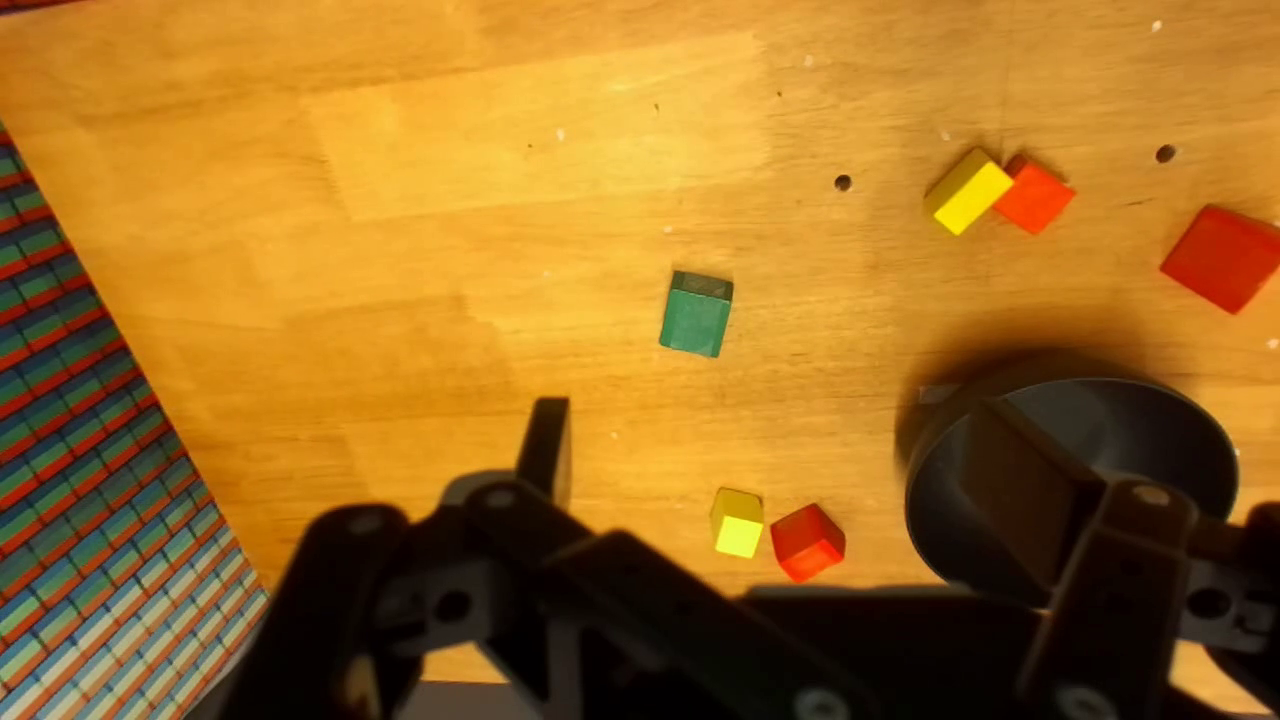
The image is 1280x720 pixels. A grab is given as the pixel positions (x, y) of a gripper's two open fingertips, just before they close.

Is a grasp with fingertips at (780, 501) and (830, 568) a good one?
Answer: Yes

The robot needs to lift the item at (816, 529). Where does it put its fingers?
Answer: [[788, 500], [849, 557]]

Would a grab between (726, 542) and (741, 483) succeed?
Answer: Yes

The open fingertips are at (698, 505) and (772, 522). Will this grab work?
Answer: Yes

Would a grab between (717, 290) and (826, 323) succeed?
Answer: No

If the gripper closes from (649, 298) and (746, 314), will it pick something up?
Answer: Yes

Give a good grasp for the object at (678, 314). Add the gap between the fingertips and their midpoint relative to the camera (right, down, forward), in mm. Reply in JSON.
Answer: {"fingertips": [[651, 297], [743, 317]], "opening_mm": 58, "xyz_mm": [34, -35, 452]}

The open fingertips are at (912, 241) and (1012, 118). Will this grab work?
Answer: Yes

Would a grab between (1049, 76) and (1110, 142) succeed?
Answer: No

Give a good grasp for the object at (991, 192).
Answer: [[919, 157], [1003, 214]]

